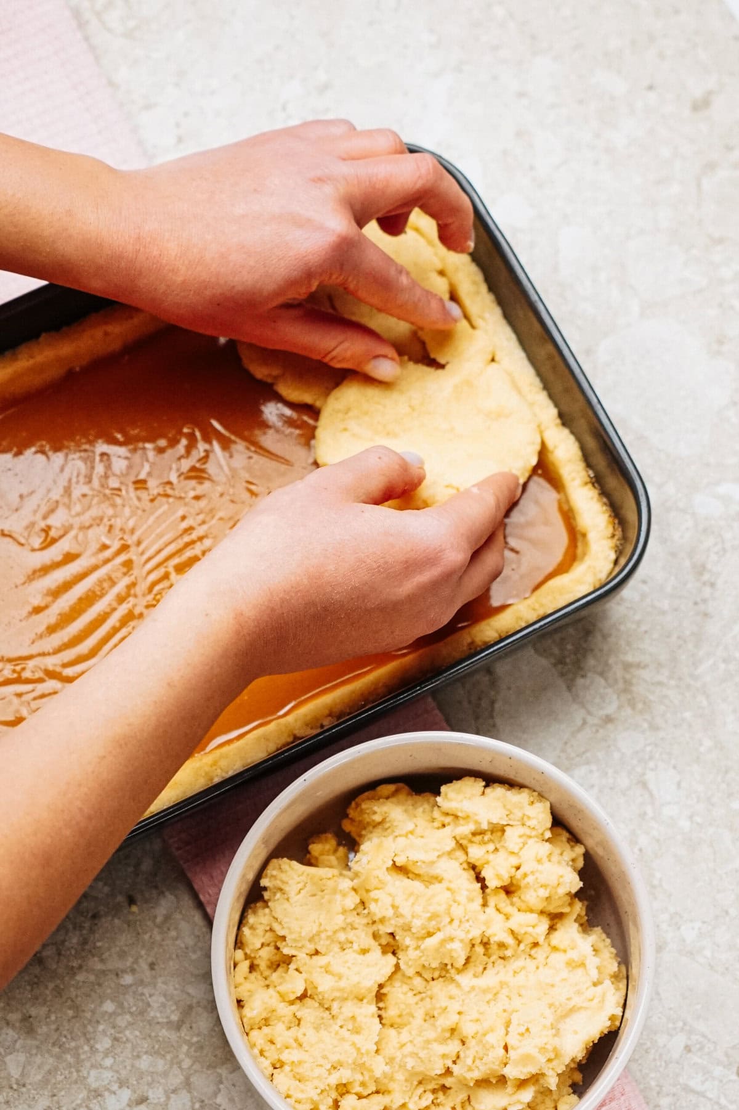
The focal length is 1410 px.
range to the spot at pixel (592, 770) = 0.660 m
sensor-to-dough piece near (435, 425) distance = 0.642 m
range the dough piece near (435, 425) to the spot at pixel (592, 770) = 0.177 m
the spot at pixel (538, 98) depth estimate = 0.720 m
